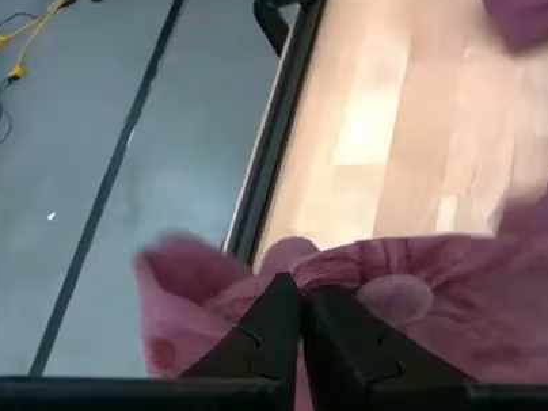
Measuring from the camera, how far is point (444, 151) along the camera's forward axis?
14.23 inches

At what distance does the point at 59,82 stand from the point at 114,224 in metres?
1.091

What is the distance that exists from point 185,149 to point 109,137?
1.525 ft

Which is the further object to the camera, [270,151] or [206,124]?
[206,124]

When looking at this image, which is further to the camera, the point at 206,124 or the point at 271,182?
the point at 206,124

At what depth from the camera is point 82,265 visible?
1679 mm

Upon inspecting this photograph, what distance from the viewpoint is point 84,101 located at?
2134 mm

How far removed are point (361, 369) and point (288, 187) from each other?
0.348 metres

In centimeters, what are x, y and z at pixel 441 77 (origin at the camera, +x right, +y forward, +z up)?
(14.6, 39.0, 11.1)

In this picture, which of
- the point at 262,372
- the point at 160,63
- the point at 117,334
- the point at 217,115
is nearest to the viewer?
the point at 262,372

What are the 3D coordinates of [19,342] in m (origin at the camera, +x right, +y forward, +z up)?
(-0.995, 1.651, -0.535)

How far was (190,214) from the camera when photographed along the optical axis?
155.2 centimetres

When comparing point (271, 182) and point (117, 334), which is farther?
point (117, 334)

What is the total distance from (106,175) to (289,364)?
1918mm

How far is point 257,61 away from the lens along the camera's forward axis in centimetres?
173.5

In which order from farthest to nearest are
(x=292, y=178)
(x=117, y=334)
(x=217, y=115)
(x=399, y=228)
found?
1. (x=217, y=115)
2. (x=117, y=334)
3. (x=292, y=178)
4. (x=399, y=228)

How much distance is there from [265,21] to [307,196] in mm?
236

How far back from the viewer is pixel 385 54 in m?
0.426

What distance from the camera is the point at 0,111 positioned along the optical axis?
8.050ft

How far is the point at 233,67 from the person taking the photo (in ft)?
5.846

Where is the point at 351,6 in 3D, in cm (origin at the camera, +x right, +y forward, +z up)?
(8.1, 46.9, 20.9)

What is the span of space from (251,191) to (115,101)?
6.019 ft

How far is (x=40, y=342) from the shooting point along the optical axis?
5.266 ft
